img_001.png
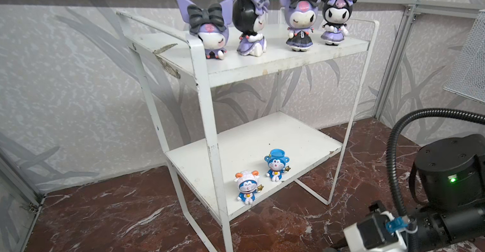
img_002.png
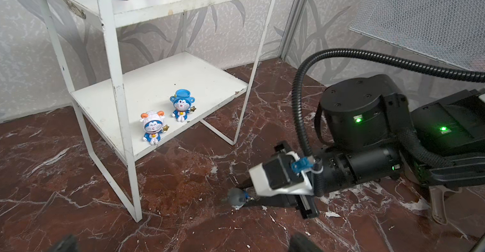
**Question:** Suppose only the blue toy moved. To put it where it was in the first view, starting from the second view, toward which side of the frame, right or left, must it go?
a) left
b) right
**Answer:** b)

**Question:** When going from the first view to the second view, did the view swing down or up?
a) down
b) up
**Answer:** a)

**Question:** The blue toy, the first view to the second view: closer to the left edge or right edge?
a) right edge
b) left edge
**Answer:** b)

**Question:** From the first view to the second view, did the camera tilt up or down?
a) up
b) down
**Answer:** b)

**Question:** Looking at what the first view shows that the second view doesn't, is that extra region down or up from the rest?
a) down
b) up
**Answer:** b)

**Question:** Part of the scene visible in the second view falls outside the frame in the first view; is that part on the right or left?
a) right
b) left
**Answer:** a)

